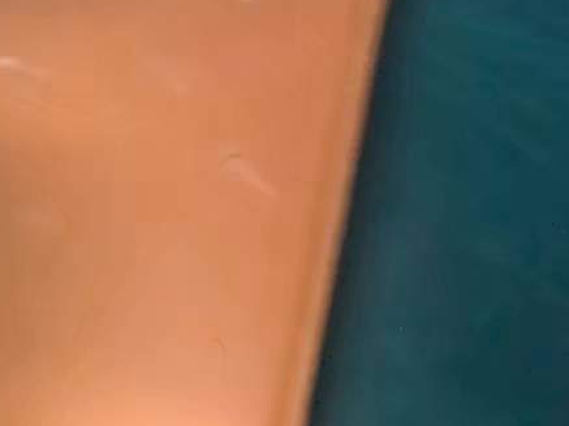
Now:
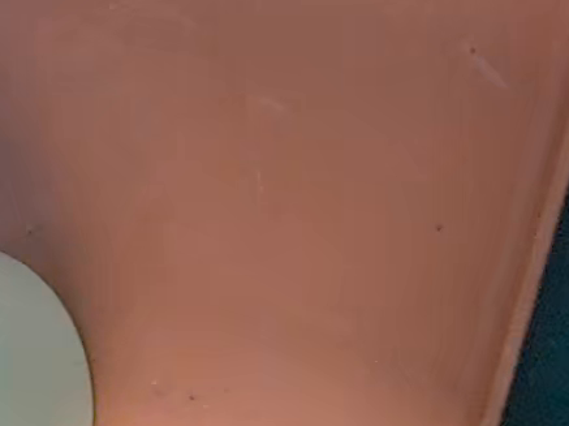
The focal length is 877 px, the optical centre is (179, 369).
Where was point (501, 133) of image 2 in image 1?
[268, 238]
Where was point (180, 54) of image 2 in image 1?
out of view
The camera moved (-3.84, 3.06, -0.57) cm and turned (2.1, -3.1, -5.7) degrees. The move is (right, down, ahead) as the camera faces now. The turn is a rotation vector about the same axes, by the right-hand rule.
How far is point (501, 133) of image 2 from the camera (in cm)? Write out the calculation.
Match in image 1: (268, 238)
Lens distortion: small, but non-square pixels can throw off triangulation
Depth by eye ≈ 18.7 cm
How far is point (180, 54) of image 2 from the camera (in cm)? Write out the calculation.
Match in image 1: out of view, so can't triangulate
Depth by eye ≈ 21.2 cm
